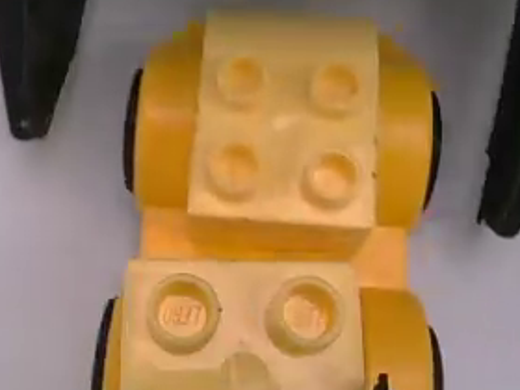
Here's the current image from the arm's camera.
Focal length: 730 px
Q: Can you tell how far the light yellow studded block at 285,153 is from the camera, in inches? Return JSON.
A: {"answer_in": 4.9}
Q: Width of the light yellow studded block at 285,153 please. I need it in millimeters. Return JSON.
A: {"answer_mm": 31}
